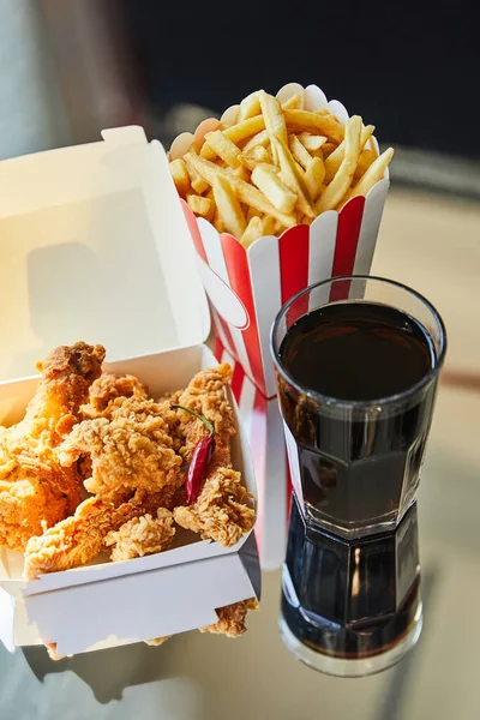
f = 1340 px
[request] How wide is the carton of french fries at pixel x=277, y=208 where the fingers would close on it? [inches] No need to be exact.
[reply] Close to 4 inches.
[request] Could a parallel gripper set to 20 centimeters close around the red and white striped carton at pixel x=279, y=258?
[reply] yes
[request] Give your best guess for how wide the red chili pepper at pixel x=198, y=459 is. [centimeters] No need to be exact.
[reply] I'd say 1 centimeter.
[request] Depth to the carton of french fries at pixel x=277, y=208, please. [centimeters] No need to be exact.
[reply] It's about 60 centimeters away.
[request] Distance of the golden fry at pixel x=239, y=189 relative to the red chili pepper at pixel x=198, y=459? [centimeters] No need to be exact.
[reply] The distance is about 13 centimeters.
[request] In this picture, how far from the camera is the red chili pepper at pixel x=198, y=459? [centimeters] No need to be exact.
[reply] Roughly 58 centimeters.
